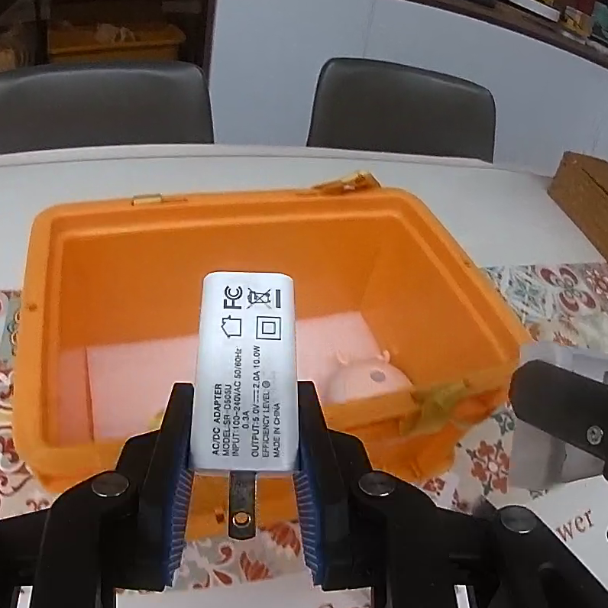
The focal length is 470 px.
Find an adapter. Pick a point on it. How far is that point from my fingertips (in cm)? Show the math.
Where the fingertips would meet: pixel (241, 401), depth ≈ 13.1 cm
Adapter: pixel (245, 405), depth ≈ 9.1 cm
Forward = object depth − fingertip depth = 9.1 − 13.1 = -4.0 cm
Right of the fingertips ≈ 0.1 cm
Down from the fingertips ≈ -0.9 cm
Total distance = √(forward² + right² + down²) = √((-4.0)² + 0.1² + (-0.9)²) = 4.1 cm
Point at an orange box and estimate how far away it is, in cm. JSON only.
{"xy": [114, 271], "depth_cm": 33.4}
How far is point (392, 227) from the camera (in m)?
0.372
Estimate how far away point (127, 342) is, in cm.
38.8
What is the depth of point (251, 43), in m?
1.010
